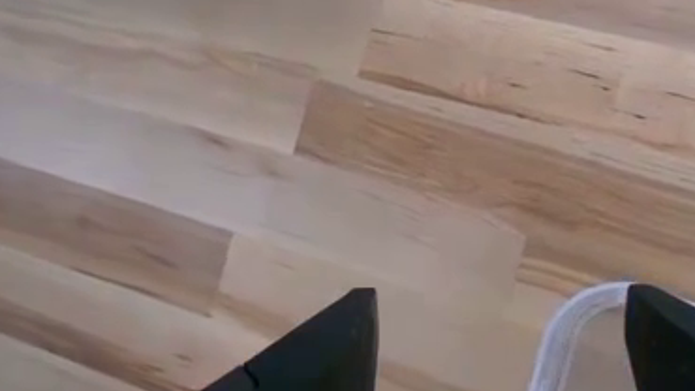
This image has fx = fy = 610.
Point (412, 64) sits 0.290 m from the camera.
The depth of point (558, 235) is 0.259 m.
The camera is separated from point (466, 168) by 0.276 m.
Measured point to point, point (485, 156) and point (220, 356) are 0.160 m apart.
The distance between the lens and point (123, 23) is 0.348 m.
